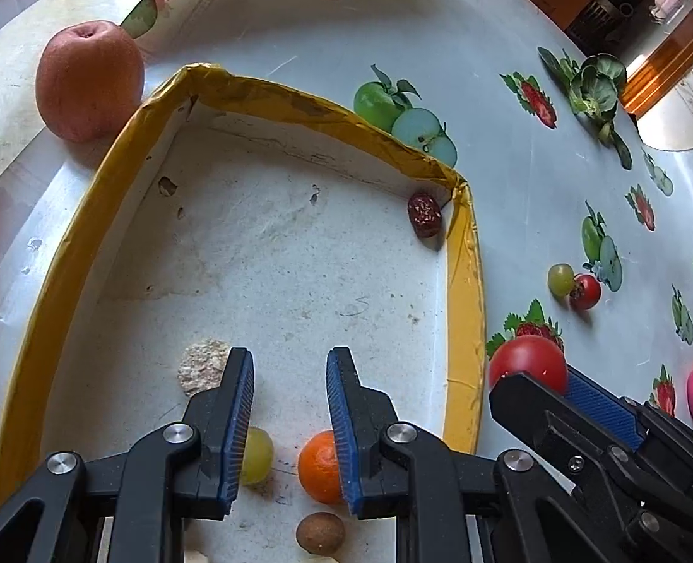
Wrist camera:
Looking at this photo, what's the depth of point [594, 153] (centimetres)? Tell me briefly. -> Point [594, 153] appears at a camera distance of 39.8 centimetres.
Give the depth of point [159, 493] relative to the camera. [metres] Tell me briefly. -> The camera is separated from point [159, 493] by 0.059 metres.
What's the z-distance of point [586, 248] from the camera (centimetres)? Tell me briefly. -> The distance from the camera to point [586, 248] is 33.4 centimetres.
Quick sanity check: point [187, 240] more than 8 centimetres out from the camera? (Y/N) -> Y
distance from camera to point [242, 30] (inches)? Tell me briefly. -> Point [242, 30] sits 9.6 inches from the camera.
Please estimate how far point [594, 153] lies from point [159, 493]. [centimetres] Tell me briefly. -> As the crow flies, point [594, 153] to point [159, 493] is 52.5 centimetres.
